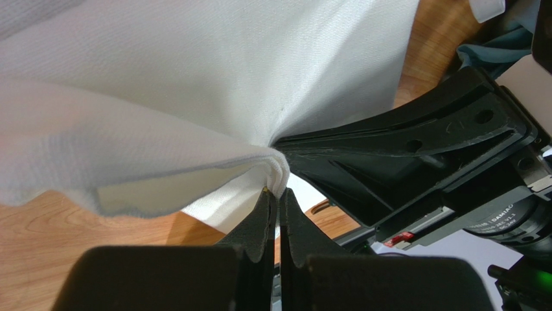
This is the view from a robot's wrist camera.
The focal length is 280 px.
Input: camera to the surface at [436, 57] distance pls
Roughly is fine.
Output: About 24 centimetres.
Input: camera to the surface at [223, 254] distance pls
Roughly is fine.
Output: About 3 centimetres.
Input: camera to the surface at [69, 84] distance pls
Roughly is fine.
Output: About 9 centimetres.
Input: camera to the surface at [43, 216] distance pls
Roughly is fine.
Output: About 12 centimetres.
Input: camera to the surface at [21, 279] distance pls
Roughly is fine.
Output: About 14 centimetres.
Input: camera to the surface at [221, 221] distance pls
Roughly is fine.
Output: About 19 centimetres.
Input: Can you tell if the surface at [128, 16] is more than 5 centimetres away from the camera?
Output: Yep.
